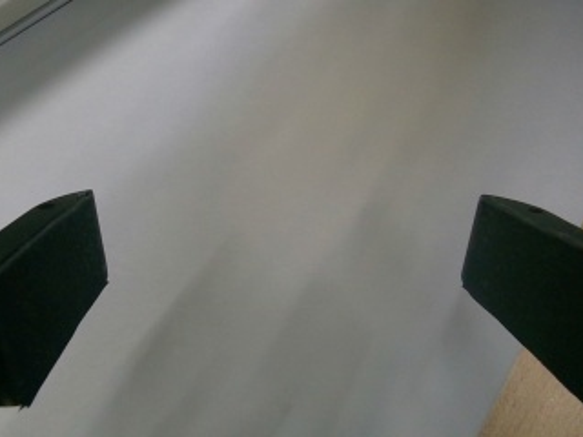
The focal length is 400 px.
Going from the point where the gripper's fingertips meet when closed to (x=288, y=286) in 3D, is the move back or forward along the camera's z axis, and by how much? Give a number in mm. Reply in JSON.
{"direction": "forward", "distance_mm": 19}

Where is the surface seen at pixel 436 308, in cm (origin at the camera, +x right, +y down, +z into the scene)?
(4.6, 2.9, 13.0)

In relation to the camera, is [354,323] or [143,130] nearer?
[354,323]

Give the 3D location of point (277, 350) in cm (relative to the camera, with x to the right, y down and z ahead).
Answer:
(-0.4, 4.1, 12.1)

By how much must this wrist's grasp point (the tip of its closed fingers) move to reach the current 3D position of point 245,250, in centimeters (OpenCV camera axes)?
(-1.6, 0.9, 2.5)

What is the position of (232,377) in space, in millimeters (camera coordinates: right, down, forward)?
(-18, 48, 117)

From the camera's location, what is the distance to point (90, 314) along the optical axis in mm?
123

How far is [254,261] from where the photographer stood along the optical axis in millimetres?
135

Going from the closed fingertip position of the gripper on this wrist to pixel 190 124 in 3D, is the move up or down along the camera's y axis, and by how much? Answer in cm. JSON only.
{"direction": "up", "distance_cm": 4.1}

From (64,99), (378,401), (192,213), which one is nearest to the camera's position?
(378,401)

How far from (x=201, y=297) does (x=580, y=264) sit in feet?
0.324

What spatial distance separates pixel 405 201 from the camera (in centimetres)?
14.9

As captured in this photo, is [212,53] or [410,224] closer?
[410,224]

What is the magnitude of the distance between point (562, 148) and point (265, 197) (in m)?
0.119

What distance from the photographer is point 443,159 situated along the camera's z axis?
159 millimetres

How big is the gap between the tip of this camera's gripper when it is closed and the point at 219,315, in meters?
0.040

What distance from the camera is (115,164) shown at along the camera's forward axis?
15.1 centimetres

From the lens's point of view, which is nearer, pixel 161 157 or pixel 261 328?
pixel 261 328

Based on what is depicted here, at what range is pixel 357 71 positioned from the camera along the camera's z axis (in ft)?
0.590

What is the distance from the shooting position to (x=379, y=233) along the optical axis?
0.142 meters

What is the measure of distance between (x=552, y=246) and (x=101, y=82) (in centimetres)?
17.7

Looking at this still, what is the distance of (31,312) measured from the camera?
2.70 inches

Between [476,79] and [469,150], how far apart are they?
0.041 metres

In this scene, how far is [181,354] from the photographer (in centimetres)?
11.9

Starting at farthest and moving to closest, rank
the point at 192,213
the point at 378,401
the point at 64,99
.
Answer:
1. the point at 64,99
2. the point at 192,213
3. the point at 378,401

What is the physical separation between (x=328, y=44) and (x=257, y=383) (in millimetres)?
151
